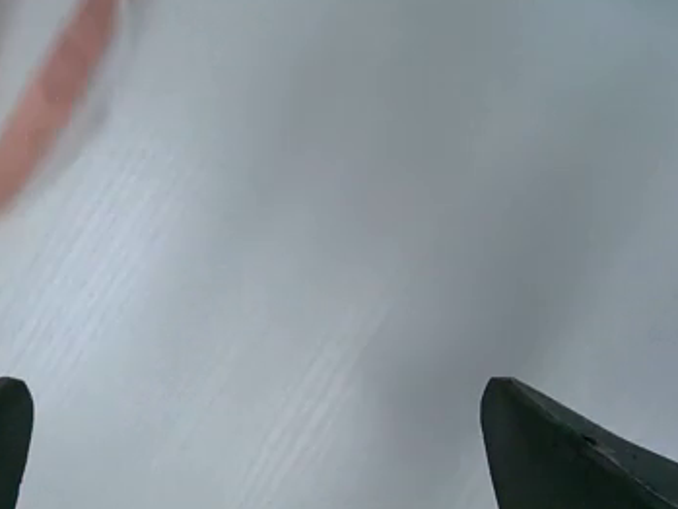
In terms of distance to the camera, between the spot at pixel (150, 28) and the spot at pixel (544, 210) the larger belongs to the spot at pixel (150, 28).
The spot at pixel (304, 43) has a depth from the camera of 12 in.
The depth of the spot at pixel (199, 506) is 12 in.
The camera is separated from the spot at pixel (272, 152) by 12 in.
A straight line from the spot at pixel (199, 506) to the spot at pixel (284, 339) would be 3 in long.
